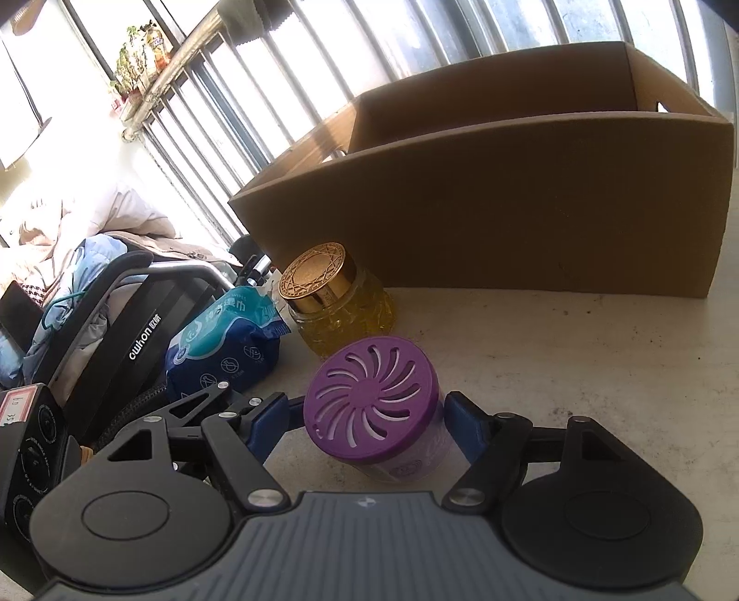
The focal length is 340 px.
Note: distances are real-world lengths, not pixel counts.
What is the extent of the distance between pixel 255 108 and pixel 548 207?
943 mm

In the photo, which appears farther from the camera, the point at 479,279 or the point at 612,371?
the point at 479,279

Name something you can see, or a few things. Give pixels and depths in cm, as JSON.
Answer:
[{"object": "round purple-lidded air-freshener tub", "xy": [372, 393], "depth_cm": 13.2}, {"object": "pale speckled counter", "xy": [578, 370], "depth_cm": 16.6}, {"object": "brown cardboard box", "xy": [508, 208], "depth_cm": 17.5}]

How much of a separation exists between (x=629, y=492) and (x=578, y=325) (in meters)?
0.16

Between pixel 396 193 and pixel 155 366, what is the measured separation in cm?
50.6

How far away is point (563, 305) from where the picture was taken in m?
0.20

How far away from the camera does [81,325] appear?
1.260 feet

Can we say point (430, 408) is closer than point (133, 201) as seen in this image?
Yes

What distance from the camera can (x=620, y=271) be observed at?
166 millimetres

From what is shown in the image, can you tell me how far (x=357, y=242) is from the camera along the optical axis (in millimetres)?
256

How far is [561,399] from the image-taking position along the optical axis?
16.0cm

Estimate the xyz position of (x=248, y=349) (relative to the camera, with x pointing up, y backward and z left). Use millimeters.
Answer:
(-24, -254, 92)

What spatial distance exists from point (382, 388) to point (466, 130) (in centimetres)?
13.2

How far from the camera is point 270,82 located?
72.0cm

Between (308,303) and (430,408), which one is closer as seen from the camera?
(430,408)

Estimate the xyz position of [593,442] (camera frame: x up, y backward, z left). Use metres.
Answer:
(-0.032, -0.072, -0.058)

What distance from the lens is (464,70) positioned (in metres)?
0.33

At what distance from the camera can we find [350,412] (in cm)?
13.0
